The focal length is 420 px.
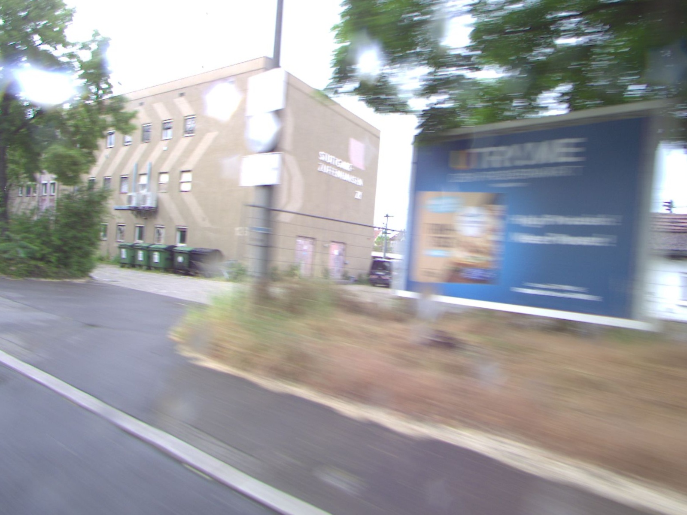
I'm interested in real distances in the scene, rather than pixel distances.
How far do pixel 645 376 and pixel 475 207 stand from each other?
11.1 feet

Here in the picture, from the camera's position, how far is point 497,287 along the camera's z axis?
6566 millimetres

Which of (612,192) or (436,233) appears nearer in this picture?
(612,192)

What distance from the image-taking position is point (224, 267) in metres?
21.9

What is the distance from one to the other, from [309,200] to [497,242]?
1868 centimetres

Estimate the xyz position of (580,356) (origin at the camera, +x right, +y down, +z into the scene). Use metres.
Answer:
(2.80, 1.12, 4.95)

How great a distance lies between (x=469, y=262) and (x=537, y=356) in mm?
2160

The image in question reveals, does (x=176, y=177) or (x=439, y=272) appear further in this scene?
(x=176, y=177)

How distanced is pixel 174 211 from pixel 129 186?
5.12m

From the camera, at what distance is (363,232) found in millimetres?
29683

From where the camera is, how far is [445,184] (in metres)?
7.22

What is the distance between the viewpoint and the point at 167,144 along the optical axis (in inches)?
990

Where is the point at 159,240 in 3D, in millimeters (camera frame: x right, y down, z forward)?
(-10994, -957, 25423)

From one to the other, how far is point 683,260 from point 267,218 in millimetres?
16357

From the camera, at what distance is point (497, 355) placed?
16.8 feet

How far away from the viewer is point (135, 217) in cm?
2669

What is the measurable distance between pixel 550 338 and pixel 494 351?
174 cm

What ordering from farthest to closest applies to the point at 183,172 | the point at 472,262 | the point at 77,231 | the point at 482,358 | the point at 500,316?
the point at 183,172
the point at 77,231
the point at 500,316
the point at 472,262
the point at 482,358

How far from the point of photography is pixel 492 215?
6681mm

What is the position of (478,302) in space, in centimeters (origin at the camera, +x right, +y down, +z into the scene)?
(216, 70, 674)

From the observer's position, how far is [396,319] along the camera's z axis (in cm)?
783

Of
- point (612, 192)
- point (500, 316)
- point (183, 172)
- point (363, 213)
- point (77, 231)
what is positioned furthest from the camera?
point (363, 213)

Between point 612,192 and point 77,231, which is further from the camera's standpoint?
point 77,231
